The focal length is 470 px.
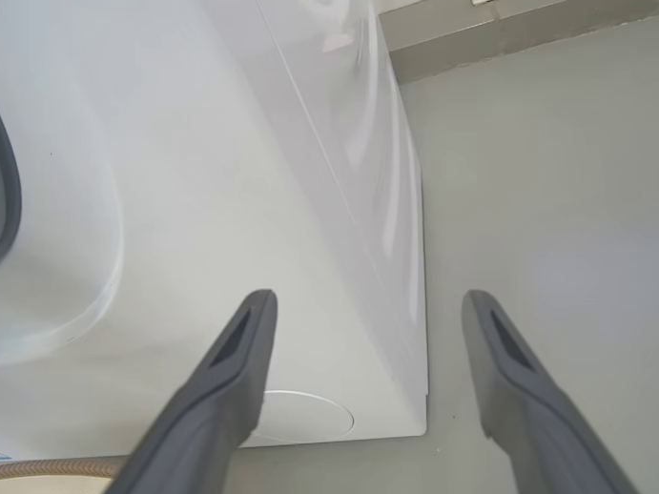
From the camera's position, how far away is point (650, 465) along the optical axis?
33.6 centimetres

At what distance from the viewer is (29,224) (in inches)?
11.28

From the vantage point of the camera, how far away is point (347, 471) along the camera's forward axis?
0.423 metres

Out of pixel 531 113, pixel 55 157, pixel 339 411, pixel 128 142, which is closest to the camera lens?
pixel 128 142

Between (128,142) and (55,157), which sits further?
(55,157)

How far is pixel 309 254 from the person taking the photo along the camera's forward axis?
245 mm

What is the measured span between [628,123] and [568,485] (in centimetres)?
66.6

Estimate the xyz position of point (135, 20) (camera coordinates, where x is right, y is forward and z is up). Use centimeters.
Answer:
(-7.0, 16.8, 8.2)

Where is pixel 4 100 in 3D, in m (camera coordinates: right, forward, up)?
(-0.156, 0.224, 0.070)

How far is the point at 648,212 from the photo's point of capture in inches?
19.09

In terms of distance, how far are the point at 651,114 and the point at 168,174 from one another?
63.0cm

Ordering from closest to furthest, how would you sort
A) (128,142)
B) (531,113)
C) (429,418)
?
(128,142) → (429,418) → (531,113)

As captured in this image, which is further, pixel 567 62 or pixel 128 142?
pixel 567 62

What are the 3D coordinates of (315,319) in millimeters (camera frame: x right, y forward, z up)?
(-8, 287, -45)

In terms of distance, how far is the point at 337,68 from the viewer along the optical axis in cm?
31.1

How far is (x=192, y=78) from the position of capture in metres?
0.182

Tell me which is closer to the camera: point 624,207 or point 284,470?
point 284,470

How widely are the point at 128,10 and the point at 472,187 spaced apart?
1.719 ft

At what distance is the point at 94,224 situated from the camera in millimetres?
270

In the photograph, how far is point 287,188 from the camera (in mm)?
216

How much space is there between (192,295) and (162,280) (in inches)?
0.74

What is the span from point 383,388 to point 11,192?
267 millimetres

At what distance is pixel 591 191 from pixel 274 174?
1.537 ft
